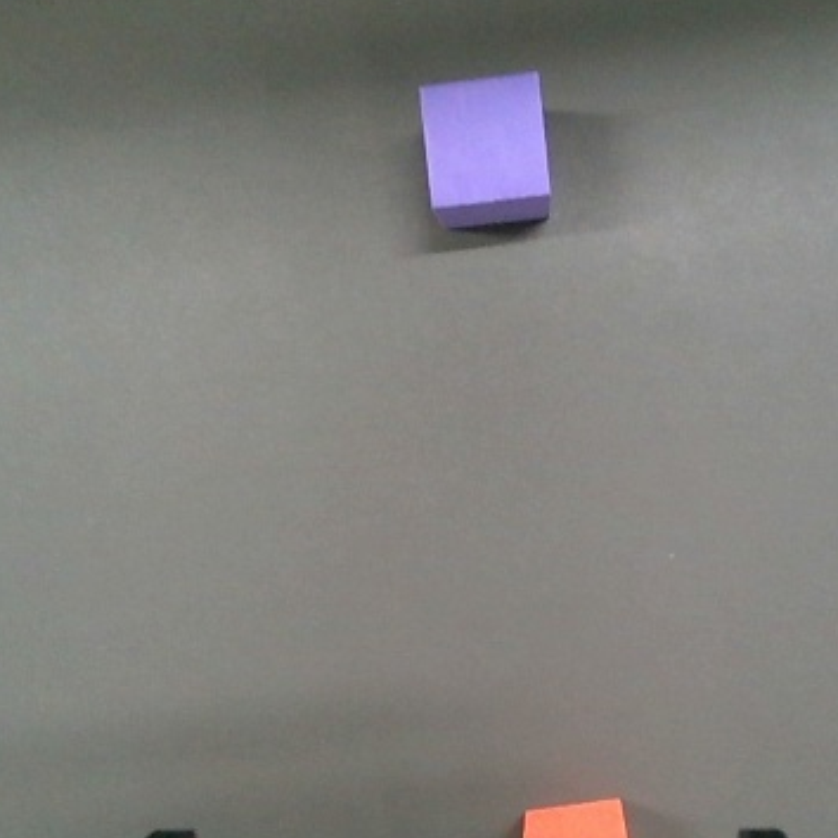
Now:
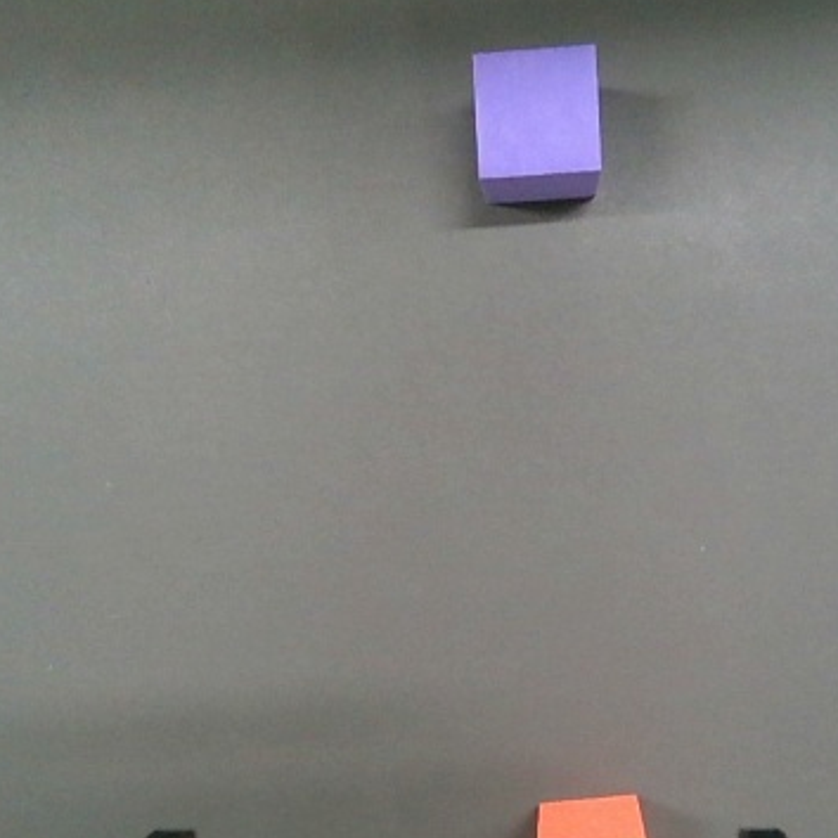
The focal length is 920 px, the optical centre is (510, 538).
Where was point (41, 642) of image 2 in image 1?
[32, 675]
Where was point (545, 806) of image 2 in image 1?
[531, 813]
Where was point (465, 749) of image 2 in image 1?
[449, 761]
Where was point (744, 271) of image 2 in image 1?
[699, 282]
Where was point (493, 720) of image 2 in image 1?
[475, 732]
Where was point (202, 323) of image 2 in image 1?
[172, 358]
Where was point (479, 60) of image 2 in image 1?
[426, 92]
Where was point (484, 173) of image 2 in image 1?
[436, 202]
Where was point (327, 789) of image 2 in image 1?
[317, 806]
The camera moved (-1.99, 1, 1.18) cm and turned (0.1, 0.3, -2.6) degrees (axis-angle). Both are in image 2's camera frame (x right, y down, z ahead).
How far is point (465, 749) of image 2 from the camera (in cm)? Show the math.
Match in image 1: (449, 761)
Lens distortion: small
With the camera's turn undone = (449, 761) rotated by (-0.1, -0.3, 2.6) degrees = (434, 760)
Shift in x = 434 - 465 = -31 px
Pixels from centre = 434 - 510 = -76 px
Depth = (focal length * move right - pixels from centre * move ahead) / shift = (920 * (-1.99) - (-76) * 1.18) / (-31) = (-1830.8 - (-89.68)) / (-31) = -1741.12 / (-31) = 56.2 cm
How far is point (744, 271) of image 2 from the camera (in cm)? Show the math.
Match in image 1: (699, 282)
Lens distortion: small
With the camera's turn undone = (699, 282) rotated by (-0.1, -0.3, 2.6) degrees = (705, 293)
Shift in x = 705 - 744 = -39 px
Pixels from centre = 705 - 510 = 195 px
Depth = (focal length * move right - pixels from centre * move ahead) / shift = (920 * (-1.99) - 195 * 1.18) / (-39) = (-1830.8 - 230.1) / (-39) = -2060.9 / (-39) = 52.8 cm
